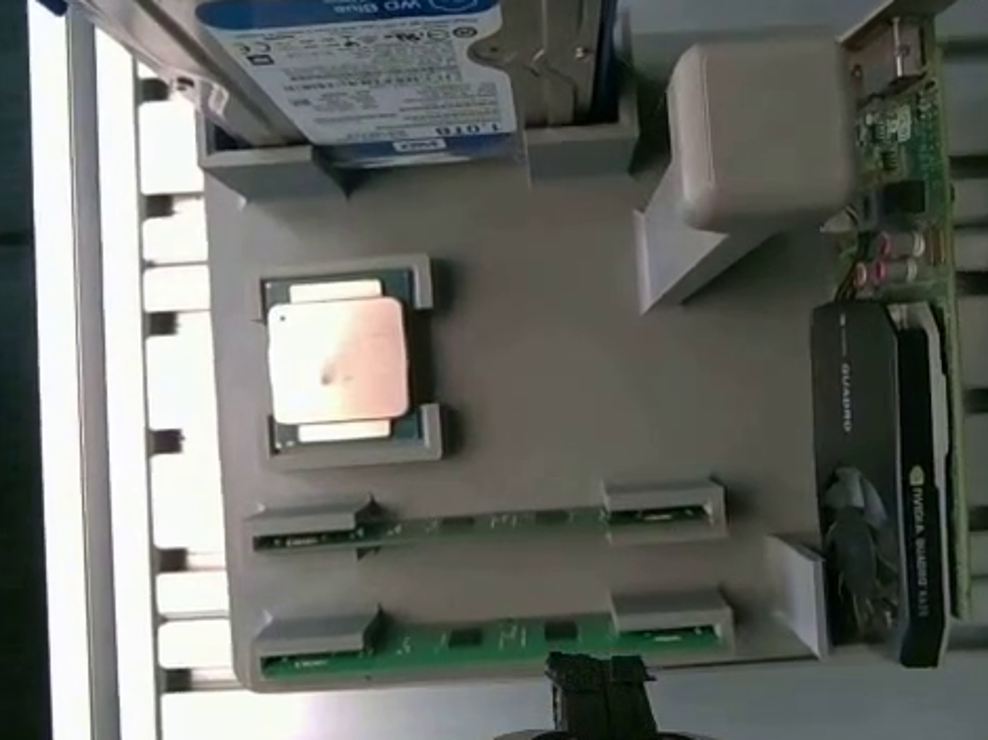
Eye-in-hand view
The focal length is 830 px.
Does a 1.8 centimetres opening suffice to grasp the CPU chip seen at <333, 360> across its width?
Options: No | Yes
No
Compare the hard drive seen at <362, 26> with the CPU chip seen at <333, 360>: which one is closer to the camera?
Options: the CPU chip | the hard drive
the hard drive
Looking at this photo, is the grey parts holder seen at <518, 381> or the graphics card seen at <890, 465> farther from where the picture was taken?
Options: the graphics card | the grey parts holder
the grey parts holder
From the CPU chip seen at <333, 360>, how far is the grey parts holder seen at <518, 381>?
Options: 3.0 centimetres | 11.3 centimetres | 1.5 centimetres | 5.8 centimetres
5.8 centimetres
